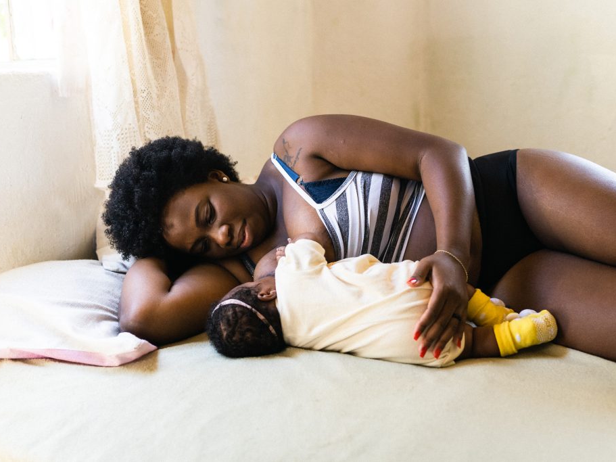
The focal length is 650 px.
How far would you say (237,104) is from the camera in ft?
9.52

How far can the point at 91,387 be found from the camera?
135cm

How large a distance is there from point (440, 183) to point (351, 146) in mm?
253

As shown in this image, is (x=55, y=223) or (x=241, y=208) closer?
(x=241, y=208)

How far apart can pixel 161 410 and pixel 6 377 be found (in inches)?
17.0

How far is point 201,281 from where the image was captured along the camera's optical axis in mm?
1718

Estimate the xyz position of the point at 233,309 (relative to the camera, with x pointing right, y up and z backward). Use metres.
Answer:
(-0.16, -0.17, -1.42)

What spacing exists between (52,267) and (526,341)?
4.29ft

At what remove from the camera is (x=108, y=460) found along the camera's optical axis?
1101mm

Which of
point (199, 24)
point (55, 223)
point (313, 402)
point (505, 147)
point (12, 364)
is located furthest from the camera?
point (505, 147)

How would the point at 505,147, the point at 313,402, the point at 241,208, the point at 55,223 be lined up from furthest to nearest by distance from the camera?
the point at 505,147 → the point at 55,223 → the point at 241,208 → the point at 313,402

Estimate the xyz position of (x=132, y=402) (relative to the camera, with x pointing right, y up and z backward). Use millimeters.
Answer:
(-346, -339, -1278)

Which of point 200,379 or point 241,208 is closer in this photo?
point 200,379

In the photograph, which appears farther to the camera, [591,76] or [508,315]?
[591,76]

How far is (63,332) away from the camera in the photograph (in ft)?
5.02

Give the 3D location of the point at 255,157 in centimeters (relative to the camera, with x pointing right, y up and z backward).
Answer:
(-25, 35, -305)

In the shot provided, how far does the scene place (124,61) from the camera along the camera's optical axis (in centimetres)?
204

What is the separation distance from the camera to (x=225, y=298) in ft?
4.85

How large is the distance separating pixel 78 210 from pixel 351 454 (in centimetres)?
143

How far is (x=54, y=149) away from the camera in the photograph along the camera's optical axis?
2.05m

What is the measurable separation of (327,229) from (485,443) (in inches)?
28.8

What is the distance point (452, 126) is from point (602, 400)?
251cm

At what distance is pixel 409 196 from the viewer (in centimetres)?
170
